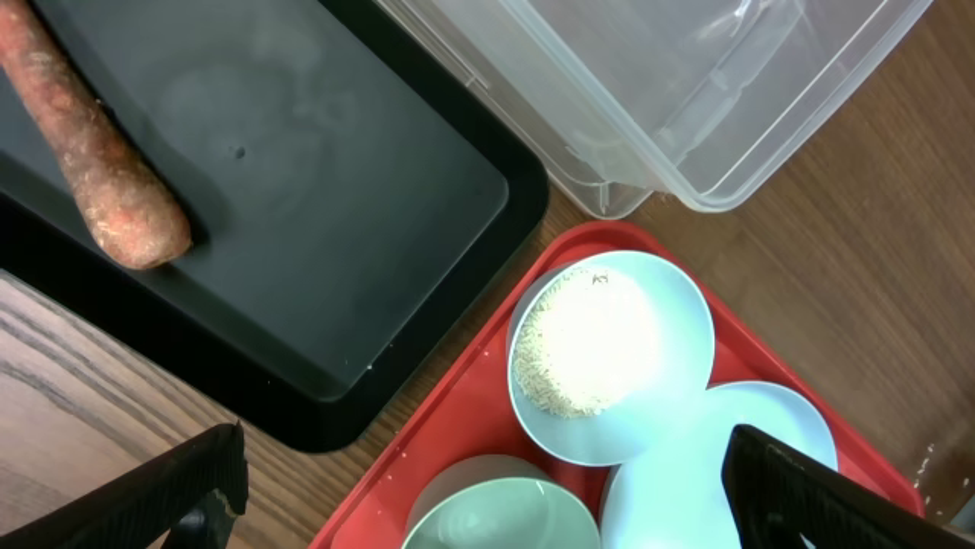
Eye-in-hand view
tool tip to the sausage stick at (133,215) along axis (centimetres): 13.0
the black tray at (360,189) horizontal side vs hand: left
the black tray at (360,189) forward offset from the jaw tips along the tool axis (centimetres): 18.4
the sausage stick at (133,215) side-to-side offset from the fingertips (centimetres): left: 15.3
